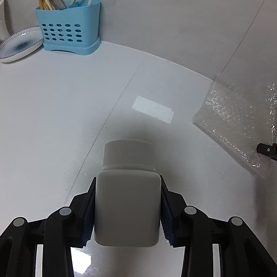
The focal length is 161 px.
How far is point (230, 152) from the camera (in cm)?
27.5
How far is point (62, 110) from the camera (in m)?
0.274
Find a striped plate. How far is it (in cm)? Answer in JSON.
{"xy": [20, 44], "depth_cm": 35.0}
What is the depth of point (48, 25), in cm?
27.4
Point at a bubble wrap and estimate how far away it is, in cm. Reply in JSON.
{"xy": [237, 121], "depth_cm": 31.0}
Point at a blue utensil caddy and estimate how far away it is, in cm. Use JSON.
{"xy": [69, 27], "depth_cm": 27.5}
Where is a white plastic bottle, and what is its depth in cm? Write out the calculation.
Position in the image: (127, 202)
Endpoints: (95, 191), (161, 194)
Size in the image = √((161 - 95)² + (194 - 191)²) = 66 px
Physical size ≈ 4.1 cm
Distance = focal length · physical size / size in the image = 161 · 4.1 / 66 = 10.0 cm
